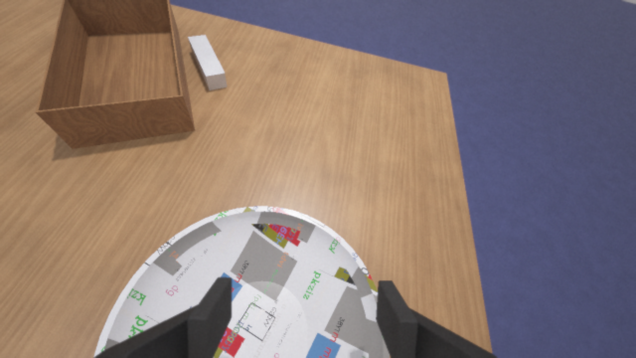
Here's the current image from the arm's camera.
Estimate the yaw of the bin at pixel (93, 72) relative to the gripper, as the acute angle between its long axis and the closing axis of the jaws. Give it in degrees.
69
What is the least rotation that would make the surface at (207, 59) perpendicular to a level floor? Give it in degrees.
90
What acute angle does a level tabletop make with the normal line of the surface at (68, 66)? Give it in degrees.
0
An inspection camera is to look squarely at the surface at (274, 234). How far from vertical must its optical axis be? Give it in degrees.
42
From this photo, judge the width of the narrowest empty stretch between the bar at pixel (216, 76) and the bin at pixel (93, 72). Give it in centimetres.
1.2
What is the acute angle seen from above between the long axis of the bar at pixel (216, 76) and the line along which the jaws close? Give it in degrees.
62
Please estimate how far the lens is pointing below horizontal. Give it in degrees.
56
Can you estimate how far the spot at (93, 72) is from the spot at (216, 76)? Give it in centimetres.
13.6
